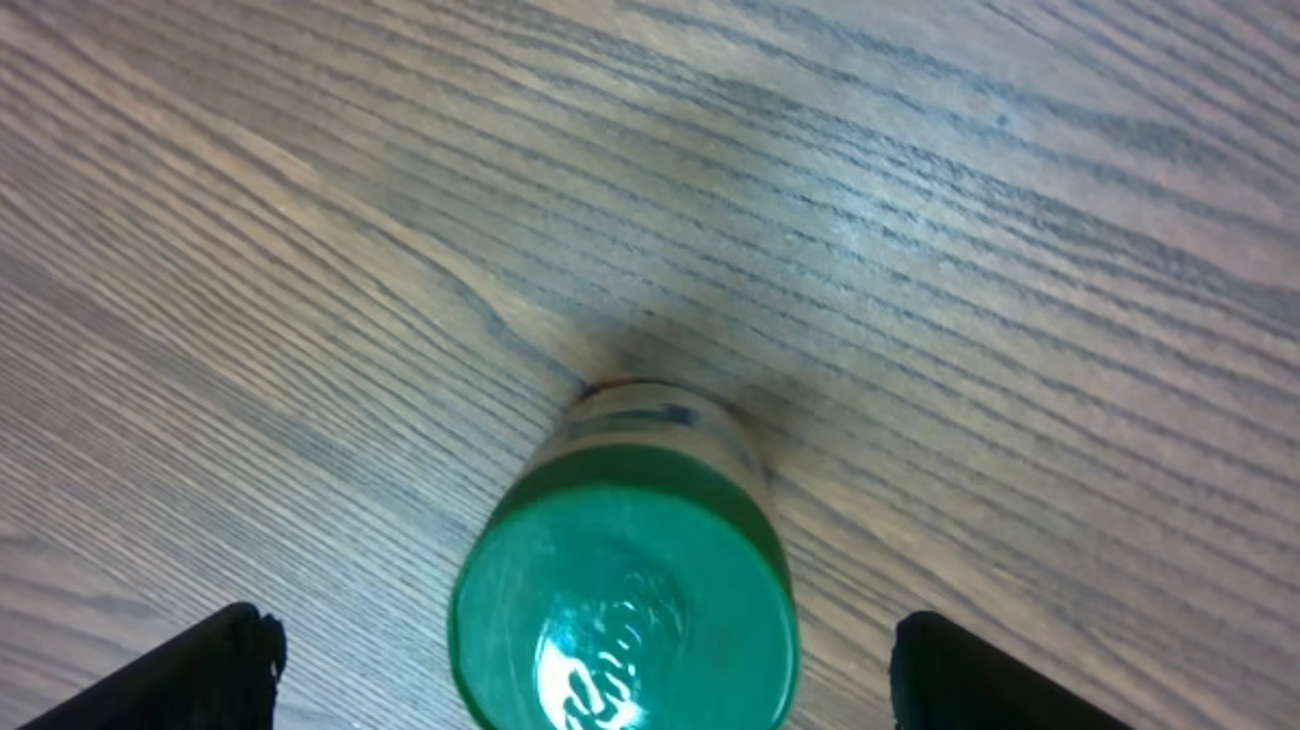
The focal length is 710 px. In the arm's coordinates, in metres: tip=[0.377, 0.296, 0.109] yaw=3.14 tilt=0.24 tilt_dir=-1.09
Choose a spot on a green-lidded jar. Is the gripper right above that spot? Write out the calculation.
Green-lidded jar: pixel (622, 627)
Where the gripper would land: (617, 555)
Error right in the image: about 0.001 m
Error up in the image: about -0.013 m
Image right, in the arm's axes = (cos(yaw), sin(yaw)) = (cos(3.14), sin(3.14)) = (-1.000, 0.002)
Image up, in the arm's axes = (-sin(yaw), cos(yaw)) = (-0.002, -1.000)
Move = error right * image right + error up * image up = 0.001 * (-1.000, 0.002) + (-0.013) * (-0.002, -1.000) = (-0.001, 0.013) m
New position = tip + move = (0.377, 0.296) + (-0.001, 0.013) = (0.376, 0.309) m
Length of the move = sqrt((-0.001)^2 + 0.013^2) = 0.013 m
Lined up (within 0.02 m)? 0.013 < 0.02, so yes
